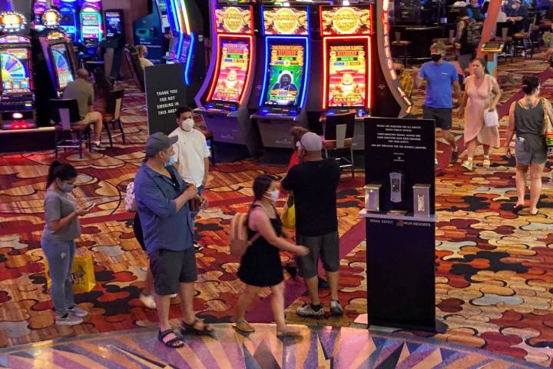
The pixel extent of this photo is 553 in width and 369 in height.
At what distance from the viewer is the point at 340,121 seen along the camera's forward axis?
9.75 meters

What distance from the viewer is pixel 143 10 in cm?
2022

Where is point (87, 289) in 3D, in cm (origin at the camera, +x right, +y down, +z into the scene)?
(-144, 80, 660)

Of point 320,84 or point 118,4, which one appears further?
point 118,4

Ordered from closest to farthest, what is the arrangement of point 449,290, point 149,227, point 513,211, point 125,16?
point 149,227
point 449,290
point 513,211
point 125,16

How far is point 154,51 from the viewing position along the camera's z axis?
1952 cm

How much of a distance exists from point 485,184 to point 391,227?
3.96 meters

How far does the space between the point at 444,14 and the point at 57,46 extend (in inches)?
557

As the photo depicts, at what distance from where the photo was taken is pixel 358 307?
6.34 meters

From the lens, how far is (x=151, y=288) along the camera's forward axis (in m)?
6.46

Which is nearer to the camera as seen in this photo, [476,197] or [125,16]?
[476,197]

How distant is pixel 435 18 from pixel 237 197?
14949 millimetres

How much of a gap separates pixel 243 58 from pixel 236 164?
1.33m

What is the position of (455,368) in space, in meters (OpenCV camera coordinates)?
(1.10, 1.13, 5.30)

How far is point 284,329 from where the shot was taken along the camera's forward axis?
579 centimetres

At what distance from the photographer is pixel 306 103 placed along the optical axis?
420 inches

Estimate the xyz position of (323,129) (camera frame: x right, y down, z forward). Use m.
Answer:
(0.55, -0.64, 10.12)

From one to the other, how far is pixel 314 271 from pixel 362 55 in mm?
4779

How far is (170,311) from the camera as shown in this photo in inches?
253

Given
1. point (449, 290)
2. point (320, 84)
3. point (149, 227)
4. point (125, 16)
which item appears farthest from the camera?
point (125, 16)

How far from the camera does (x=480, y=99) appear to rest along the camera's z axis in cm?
981

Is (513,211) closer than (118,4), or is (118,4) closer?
(513,211)

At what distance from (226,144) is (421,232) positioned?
5.77 m
